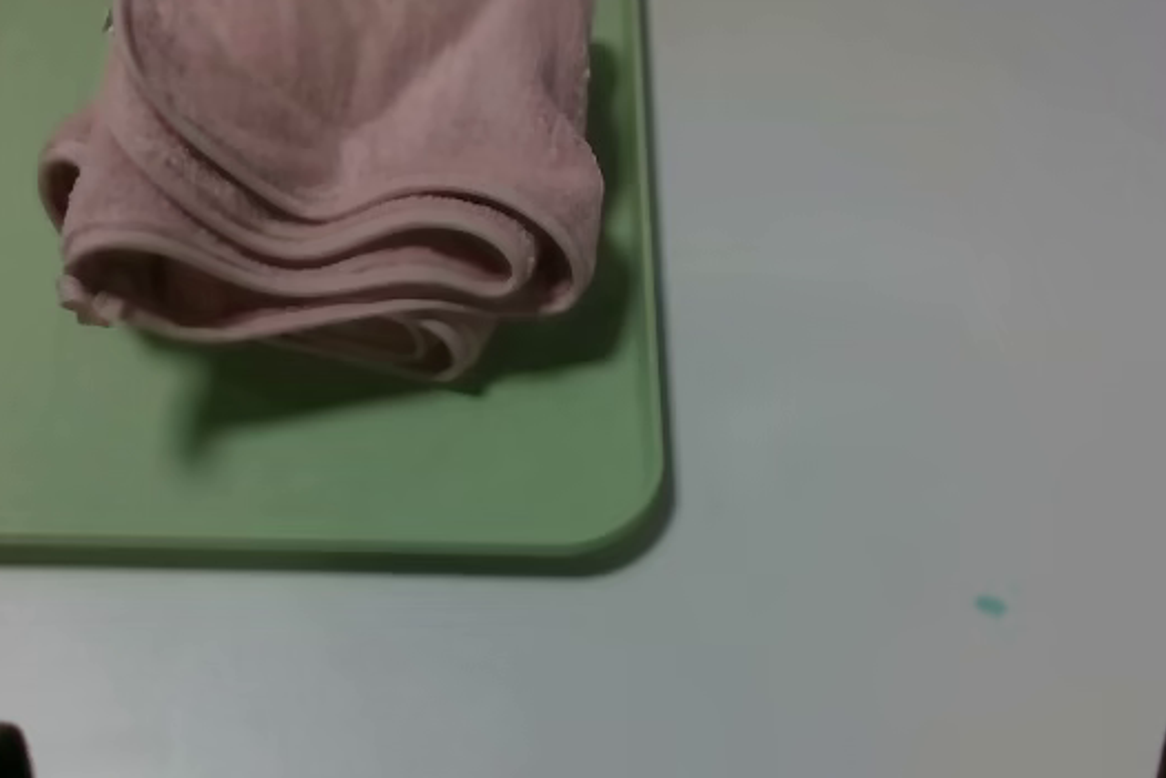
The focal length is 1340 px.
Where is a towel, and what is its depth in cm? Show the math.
Pixel: (329, 156)
Opposite edges: (43, 157), (595, 157)
Size in the image = 595 - 43 = 552 px
Real size ~ 15.9 cm
Distance from the camera = focal length * real size / size in the image = 1340 * 15.9 / 552 = 38.6 cm
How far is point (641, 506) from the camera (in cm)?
38.7
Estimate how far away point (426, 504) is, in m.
0.393
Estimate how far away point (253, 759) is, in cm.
35.3
